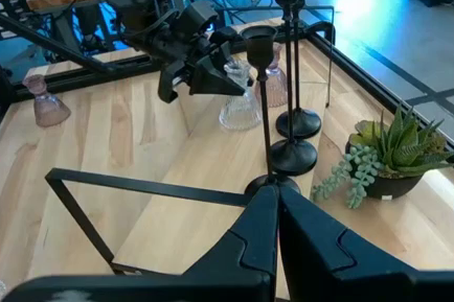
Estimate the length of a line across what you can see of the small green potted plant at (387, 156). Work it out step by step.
True span ~ 15.7 cm
Edge pixels: (321, 183), (441, 134)
Span in pixels = sqrt((441 - 321)**2 + (183 - 134)**2) = 130 px
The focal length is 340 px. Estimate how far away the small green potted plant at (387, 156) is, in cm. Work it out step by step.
Distance = focal length * true span / span in pixels = 340 * 15.7 / 130 = 41.1 cm
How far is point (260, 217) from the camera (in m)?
0.081
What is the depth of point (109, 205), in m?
0.495
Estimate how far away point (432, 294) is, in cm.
3.5
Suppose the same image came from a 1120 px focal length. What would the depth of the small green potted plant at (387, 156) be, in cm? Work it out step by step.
Distance = focal length * true span / span in pixels = 1120 * 15.7 / 130 = 135.3 cm
